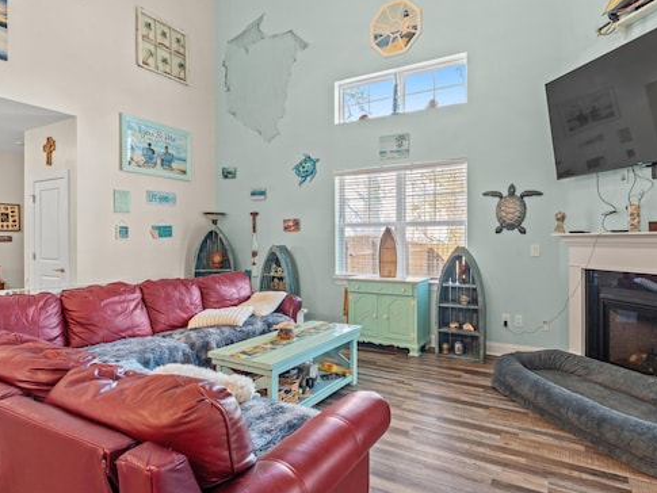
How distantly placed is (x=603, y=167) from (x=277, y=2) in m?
4.70

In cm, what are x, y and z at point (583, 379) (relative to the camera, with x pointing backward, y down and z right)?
(-288, 104, 199)

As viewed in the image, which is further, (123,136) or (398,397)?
(123,136)

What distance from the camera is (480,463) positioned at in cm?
208

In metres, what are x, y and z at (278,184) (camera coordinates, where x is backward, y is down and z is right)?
(-5.43, -0.86, -0.67)

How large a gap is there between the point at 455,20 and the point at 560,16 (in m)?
1.05

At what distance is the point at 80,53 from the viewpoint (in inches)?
177

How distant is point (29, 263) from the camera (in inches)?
200

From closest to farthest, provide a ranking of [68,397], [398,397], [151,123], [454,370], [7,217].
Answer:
[68,397], [398,397], [454,370], [151,123], [7,217]

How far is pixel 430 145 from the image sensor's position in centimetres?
426

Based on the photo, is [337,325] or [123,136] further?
[123,136]

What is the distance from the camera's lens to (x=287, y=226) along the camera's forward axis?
535 cm

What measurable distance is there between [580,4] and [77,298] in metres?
5.00

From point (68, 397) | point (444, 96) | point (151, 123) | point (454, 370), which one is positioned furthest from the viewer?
point (151, 123)

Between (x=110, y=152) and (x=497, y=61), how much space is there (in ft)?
14.8

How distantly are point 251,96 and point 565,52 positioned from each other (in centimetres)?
403

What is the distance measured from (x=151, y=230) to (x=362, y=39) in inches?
143

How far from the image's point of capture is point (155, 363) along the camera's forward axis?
3.02 meters

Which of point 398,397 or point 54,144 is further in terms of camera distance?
point 54,144

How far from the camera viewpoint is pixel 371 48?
4.65 metres

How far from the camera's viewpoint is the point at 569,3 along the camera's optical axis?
3.42m

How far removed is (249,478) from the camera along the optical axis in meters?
0.97

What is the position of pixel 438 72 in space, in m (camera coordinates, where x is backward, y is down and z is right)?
(-4.31, -1.99, 1.27)
